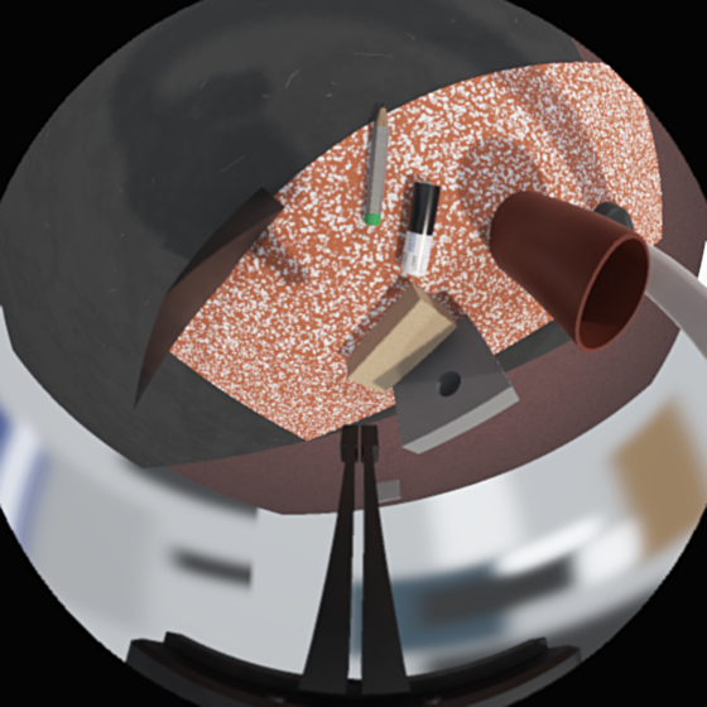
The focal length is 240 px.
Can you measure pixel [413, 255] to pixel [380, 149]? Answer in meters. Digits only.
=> 0.07
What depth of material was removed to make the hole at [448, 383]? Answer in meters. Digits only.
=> 0.02
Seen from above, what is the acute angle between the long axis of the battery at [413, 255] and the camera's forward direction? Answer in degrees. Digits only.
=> 5
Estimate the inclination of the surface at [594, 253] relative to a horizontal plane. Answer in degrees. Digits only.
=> 90
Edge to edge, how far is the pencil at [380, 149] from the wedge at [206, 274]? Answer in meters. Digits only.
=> 0.05
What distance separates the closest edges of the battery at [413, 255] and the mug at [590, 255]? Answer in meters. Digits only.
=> 0.05
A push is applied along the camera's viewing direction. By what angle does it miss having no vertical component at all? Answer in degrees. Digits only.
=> 48
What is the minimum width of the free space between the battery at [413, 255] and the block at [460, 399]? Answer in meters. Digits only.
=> 0.07
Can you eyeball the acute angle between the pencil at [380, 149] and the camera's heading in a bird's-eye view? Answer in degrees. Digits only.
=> 5
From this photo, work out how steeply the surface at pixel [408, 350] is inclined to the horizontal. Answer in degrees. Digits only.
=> 0
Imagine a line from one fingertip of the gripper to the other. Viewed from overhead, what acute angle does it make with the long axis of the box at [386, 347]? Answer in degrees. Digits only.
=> 56
